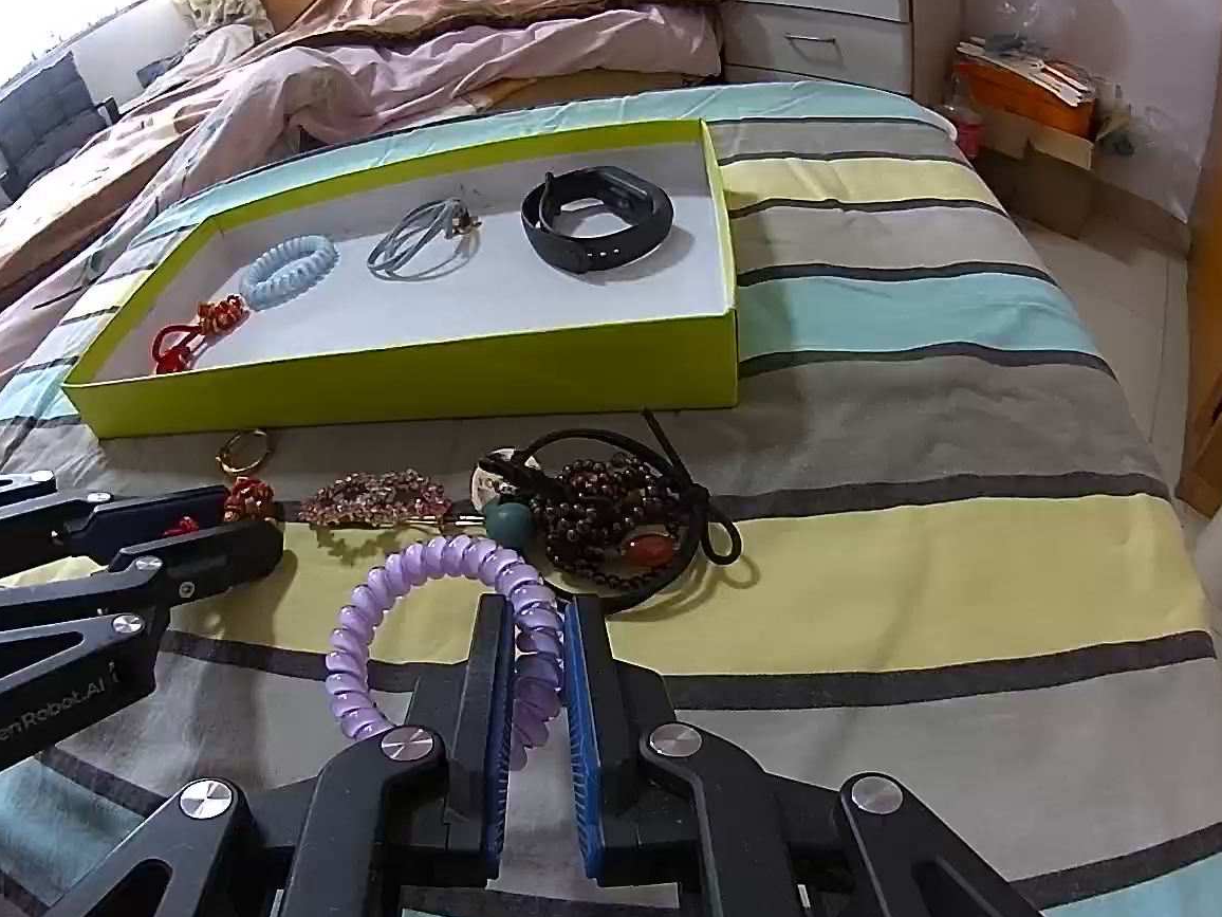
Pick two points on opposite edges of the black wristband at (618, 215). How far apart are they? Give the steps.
True size ≈ 6.0 cm
Edges: (524, 230), (672, 207)
Size in pixels = √((672 - 524)² + (230 - 207)²) = 150 px
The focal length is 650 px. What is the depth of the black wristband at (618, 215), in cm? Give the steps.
Depth = focal length × true size / size in pixels = 650 × 6.0 / 150 = 26.0 cm
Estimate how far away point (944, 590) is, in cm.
13.1
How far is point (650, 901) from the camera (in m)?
0.105
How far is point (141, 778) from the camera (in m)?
0.143
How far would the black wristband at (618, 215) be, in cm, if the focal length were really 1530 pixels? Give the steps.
Depth = focal length × true size / size in pixels = 1530 × 6.0 / 150 = 61.2 cm
